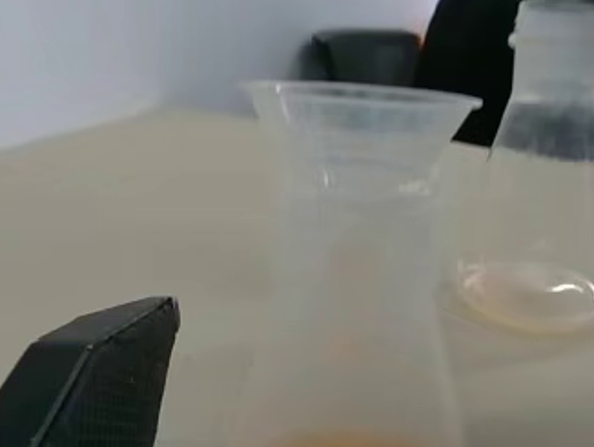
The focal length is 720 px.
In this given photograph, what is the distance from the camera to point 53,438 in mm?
63

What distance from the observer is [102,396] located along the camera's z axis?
0.073 meters

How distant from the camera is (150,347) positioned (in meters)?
0.092

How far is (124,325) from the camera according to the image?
8.5 centimetres

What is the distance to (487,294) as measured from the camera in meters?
0.363

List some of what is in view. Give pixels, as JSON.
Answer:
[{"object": "funnel", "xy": [358, 115]}, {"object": "bottle", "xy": [347, 391]}, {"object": "faint residue", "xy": [529, 298]}]
